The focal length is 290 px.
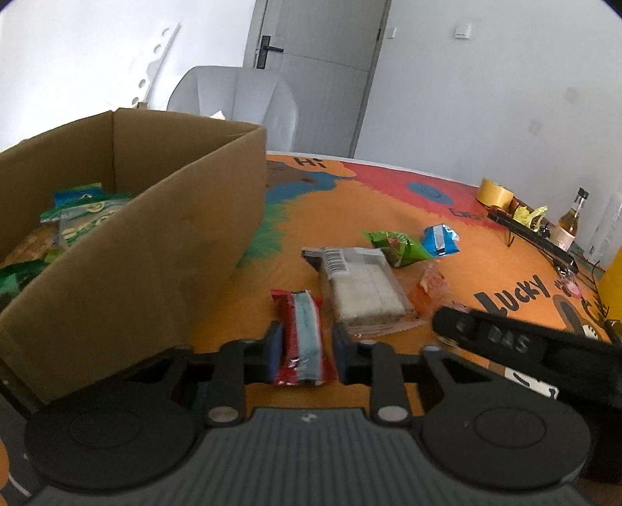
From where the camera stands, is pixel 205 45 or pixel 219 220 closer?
pixel 219 220

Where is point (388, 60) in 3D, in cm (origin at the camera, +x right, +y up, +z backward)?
(49.8, 123.7, -142.8)

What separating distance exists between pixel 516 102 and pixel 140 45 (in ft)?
6.159

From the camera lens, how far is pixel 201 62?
1327mm

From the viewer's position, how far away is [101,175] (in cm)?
19.7

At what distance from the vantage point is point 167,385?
0.067 m

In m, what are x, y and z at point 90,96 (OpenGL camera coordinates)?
(-1.335, 1.008, -1.181)

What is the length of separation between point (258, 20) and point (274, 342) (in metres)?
1.857

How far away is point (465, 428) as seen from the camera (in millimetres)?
49

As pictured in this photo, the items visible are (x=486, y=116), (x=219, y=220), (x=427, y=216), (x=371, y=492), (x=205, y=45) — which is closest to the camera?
(x=371, y=492)

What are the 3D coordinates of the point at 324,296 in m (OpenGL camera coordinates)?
(0.010, -0.023, -0.188)

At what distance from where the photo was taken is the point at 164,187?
0.280ft

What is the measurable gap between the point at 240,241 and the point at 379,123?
1.718 m

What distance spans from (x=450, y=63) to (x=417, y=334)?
134.5cm

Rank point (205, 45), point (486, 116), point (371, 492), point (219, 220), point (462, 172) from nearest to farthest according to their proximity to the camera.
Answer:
point (371, 492)
point (219, 220)
point (486, 116)
point (462, 172)
point (205, 45)

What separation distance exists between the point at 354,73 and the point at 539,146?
134.1cm

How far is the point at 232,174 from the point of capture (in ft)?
0.453

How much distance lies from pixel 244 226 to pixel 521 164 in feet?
3.244

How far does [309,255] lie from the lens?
20.5 centimetres

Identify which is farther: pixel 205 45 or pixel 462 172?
pixel 205 45

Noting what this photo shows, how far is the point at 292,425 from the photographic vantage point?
0.183ft

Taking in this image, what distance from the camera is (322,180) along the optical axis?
1.284 ft

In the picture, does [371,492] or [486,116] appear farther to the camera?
[486,116]
